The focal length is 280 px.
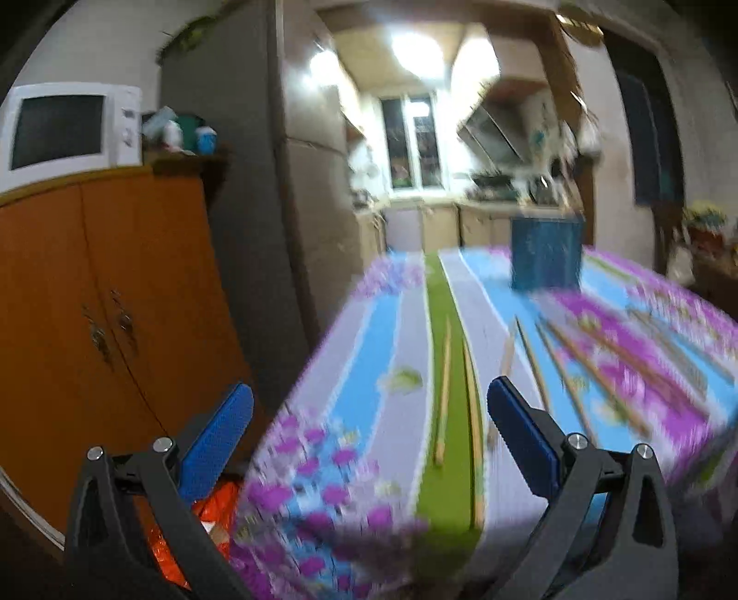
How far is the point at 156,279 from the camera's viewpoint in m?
0.518

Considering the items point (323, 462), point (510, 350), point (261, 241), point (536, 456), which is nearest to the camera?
point (536, 456)

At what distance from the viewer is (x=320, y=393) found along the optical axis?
28.6 cm

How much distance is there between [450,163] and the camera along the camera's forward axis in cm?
306.4

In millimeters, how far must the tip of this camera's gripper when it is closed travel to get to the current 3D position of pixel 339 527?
113

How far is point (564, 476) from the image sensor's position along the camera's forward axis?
51 millimetres

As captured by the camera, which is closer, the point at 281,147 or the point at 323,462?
the point at 323,462

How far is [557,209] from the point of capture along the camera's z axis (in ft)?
4.649

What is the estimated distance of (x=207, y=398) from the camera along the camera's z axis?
66.4cm

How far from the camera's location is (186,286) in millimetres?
619

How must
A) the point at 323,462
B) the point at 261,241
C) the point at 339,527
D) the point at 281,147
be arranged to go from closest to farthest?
the point at 339,527 < the point at 323,462 < the point at 281,147 < the point at 261,241

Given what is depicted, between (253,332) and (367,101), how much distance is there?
3.277m

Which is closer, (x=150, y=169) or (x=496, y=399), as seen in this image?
(x=496, y=399)

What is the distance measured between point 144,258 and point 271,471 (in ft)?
1.864

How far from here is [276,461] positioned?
20.1cm

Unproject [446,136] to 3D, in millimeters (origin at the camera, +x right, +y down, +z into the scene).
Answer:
(930, -2072, 2944)

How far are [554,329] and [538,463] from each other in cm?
33.5

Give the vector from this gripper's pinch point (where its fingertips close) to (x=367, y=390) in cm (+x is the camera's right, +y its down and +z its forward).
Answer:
(-0.3, 5.2, 15.4)

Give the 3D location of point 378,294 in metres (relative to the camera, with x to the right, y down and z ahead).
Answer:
(0.015, -0.022, 0.546)

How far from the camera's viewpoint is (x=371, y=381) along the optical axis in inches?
11.65

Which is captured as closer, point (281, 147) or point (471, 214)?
point (281, 147)

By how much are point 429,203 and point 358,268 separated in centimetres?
197.3

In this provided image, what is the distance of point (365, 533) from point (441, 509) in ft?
0.170

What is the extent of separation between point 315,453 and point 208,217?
868 millimetres

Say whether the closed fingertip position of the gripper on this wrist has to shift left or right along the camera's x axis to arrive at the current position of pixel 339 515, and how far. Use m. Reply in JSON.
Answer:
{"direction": "left", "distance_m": 0.021}

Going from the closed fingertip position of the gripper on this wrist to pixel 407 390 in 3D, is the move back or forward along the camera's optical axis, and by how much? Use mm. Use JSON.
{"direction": "forward", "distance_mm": 144}

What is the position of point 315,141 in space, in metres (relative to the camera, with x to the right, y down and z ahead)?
(-0.181, -0.536, 0.802)
